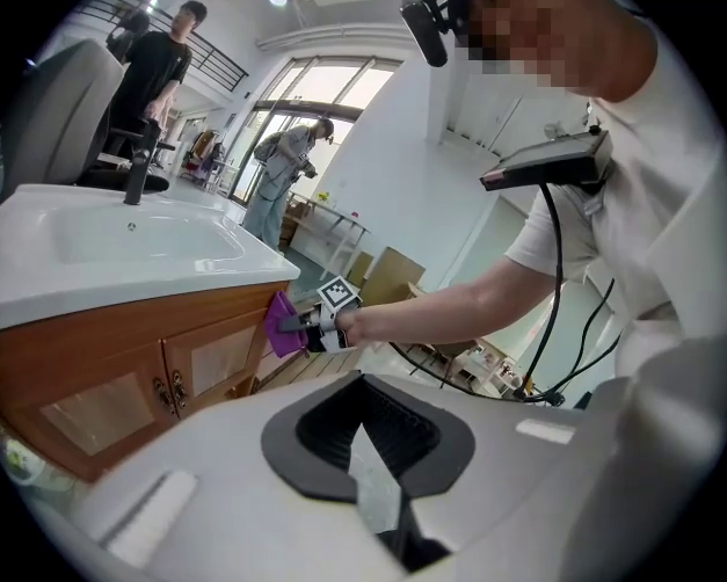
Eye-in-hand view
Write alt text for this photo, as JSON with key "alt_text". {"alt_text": "Fisheye view of a person in a white T-shirt holding a device with a square marker and a purple item beside a sink cabinet, with two other people in the background of a bright room."}
How far from the cloth at <281, 342> is the surface at <392, 132>? Reply in plain English. Approximately 3.32m.
Say the depth of the cloth at <281, 342>. Reply in plain English. It's roughly 0.36m from the lens.
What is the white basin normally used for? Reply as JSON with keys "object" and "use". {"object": "white basin", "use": "washing hands and face"}
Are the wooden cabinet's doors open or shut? Shut
From where the camera is, is the surface at <286, 143> the more distant one compared to the surface at <440, 364>? (yes/no) No.
